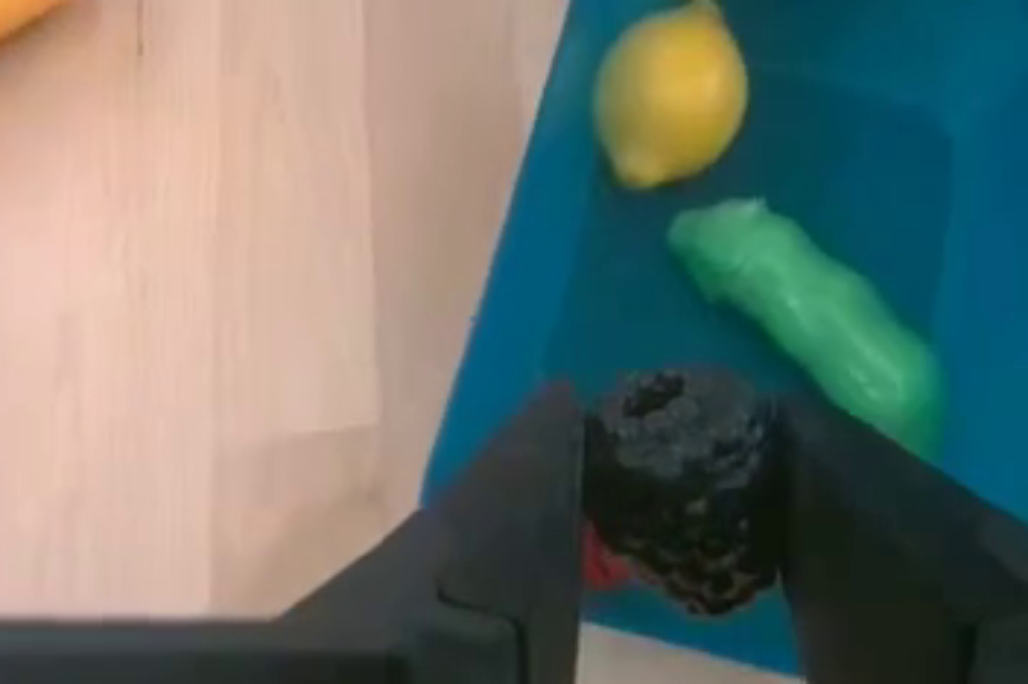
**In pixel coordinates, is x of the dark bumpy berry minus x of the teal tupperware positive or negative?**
Negative.

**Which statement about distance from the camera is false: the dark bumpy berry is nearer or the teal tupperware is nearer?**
The teal tupperware is nearer.

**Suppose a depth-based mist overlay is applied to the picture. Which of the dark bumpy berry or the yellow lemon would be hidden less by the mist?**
The dark bumpy berry.

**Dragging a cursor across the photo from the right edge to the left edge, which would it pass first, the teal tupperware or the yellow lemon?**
The teal tupperware.

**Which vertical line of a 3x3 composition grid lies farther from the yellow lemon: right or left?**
Left.

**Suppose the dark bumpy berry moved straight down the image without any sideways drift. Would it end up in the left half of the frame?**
No.

